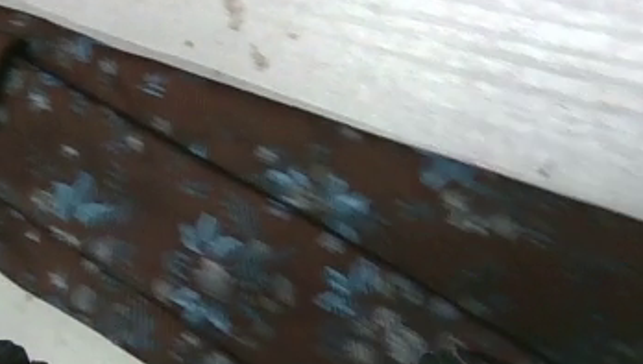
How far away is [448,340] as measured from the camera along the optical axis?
0.521 feet

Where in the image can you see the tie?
(240, 245)

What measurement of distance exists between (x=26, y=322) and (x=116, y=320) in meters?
0.034

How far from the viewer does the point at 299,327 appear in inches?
6.63

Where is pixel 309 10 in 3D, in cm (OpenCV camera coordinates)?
(-0.3, -3.6, 17.7)

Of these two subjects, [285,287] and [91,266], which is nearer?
[285,287]

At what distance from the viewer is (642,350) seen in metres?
0.147

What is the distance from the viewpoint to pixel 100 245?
0.186 m

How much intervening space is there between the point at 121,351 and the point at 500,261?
9.6 cm

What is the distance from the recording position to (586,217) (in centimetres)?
15.2

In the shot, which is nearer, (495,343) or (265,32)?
(495,343)

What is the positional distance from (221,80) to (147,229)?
1.50 inches

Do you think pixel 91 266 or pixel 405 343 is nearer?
pixel 405 343

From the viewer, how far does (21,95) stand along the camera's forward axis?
194 millimetres

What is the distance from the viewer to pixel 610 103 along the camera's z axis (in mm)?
154

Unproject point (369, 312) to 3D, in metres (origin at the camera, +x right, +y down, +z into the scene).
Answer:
(0.010, 0.027, 0.164)

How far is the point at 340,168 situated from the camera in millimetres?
169
